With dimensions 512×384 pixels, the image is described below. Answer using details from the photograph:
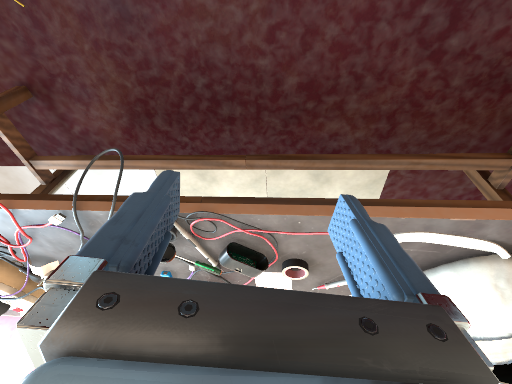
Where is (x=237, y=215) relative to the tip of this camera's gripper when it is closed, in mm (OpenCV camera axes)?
(-29, 29, 222)

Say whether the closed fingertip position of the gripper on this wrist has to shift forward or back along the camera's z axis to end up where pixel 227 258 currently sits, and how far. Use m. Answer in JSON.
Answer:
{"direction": "forward", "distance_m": 0.250}

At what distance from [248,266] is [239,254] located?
4.1cm

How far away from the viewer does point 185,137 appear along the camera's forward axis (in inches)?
46.57

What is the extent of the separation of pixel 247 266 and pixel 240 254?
39 millimetres

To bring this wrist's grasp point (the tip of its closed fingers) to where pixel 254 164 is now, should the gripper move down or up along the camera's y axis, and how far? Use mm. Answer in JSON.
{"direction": "up", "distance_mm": 118}

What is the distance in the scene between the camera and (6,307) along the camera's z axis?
1.885 feet

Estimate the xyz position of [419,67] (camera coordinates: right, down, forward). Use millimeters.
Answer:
(586, -446, 892)

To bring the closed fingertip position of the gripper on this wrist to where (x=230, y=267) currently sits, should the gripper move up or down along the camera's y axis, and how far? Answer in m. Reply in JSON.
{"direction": "down", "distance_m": 0.120}

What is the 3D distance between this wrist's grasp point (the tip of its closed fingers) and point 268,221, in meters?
0.23

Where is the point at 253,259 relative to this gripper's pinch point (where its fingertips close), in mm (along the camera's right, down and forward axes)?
(-6, 116, 298)

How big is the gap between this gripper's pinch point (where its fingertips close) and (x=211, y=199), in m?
0.33

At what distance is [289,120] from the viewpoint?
1076 mm

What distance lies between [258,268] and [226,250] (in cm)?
8.4

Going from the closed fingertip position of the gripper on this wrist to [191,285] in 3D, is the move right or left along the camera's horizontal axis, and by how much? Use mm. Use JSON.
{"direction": "left", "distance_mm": 18}

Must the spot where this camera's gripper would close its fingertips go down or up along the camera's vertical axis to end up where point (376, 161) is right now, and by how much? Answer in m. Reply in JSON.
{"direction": "up", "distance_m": 0.122}

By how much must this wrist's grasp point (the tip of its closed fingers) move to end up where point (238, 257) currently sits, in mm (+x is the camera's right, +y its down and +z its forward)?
(-32, 107, 280)

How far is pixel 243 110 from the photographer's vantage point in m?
1.06

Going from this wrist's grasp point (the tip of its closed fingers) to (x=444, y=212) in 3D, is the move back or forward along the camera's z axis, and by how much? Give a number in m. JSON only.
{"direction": "forward", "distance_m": 0.195}

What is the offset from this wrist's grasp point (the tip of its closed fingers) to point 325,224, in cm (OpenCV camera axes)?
(10.2, 4.2, 21.8)
